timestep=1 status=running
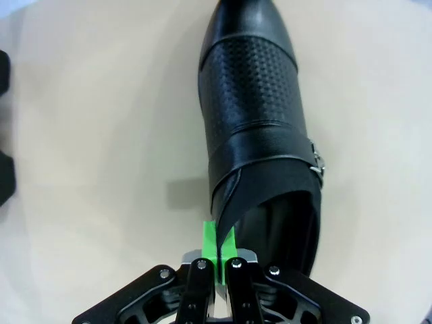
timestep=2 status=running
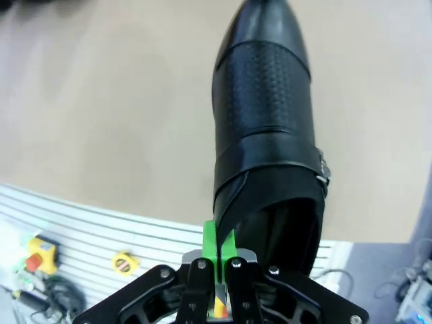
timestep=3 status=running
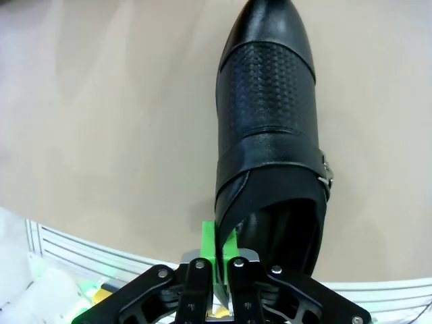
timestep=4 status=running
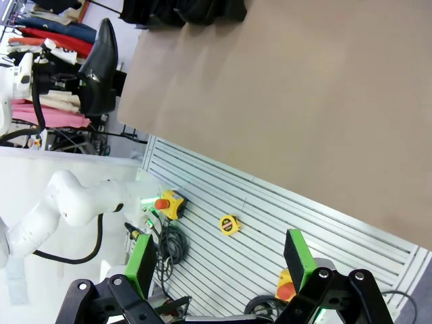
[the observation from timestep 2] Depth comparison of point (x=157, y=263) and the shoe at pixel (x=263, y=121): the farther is point (x=157, y=263).
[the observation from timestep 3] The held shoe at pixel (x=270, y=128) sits 13 cm from the camera.
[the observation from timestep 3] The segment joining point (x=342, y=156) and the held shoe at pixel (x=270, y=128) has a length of 13 cm.
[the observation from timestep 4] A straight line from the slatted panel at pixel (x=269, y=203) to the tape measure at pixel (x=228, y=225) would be 14 cm long.
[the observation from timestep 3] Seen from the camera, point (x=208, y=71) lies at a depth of 23 cm.
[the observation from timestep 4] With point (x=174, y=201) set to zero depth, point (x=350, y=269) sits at -31 cm.
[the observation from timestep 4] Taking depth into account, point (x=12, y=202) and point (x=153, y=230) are 133 cm apart.
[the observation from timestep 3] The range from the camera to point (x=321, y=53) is 21 cm.
